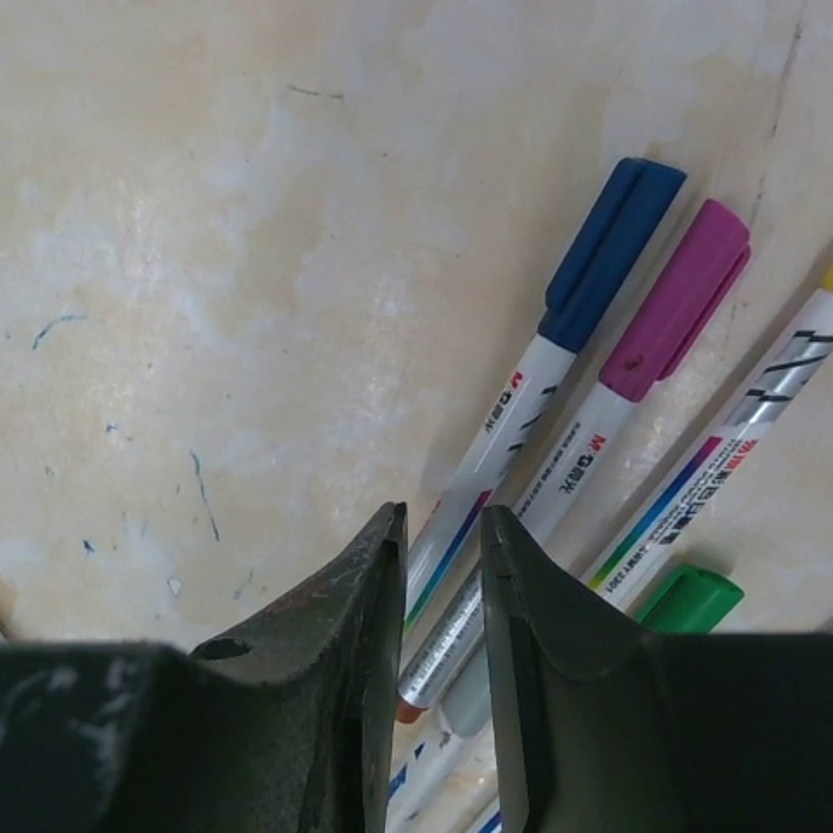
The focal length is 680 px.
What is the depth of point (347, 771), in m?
0.070
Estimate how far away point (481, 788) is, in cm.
18.0
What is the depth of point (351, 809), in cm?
7.3
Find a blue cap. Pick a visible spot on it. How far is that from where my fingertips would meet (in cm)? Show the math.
Where the fingertips would meet: at (446, 514), depth ≈ 14.9 cm
Blue cap: at (630, 207), depth ≈ 13.3 cm
Forward = object depth - fingertip depth = 13.3 - 14.9 = -1.6 cm
Right of the fingertips ≈ 3.7 cm
Down from the fingertips ≈ -6.2 cm
Distance = √(forward² + right² + down²) = √((-1.6)² + 3.7² + (-6.2)²) = 7.4 cm
